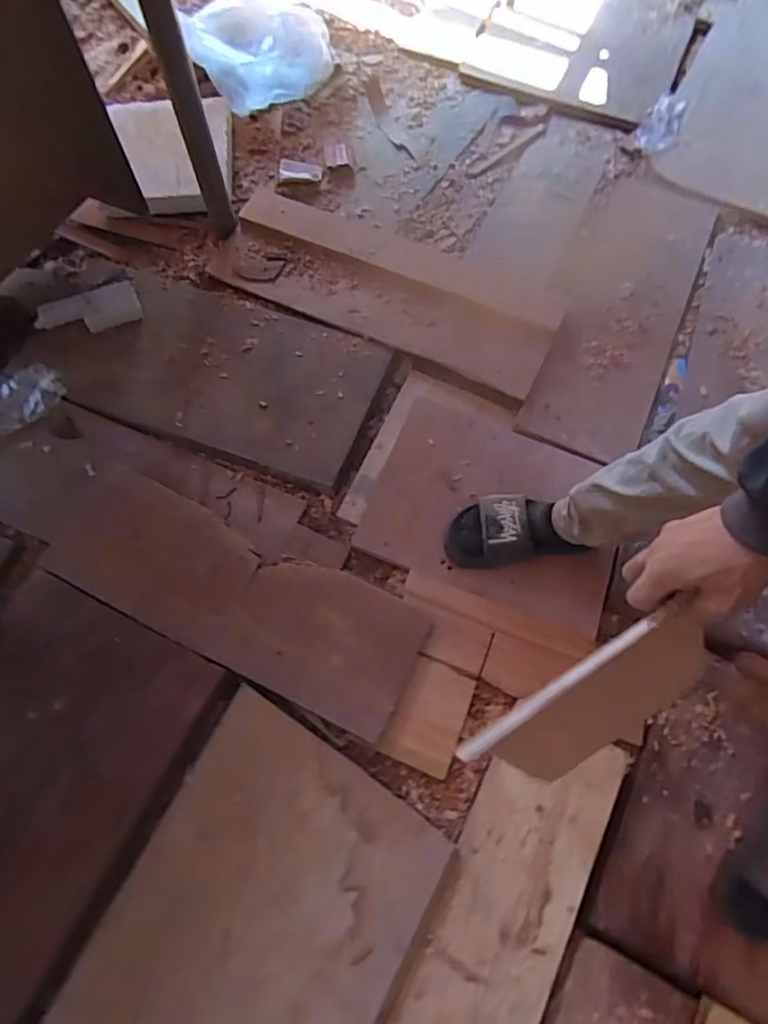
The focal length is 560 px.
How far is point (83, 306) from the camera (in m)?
1.016
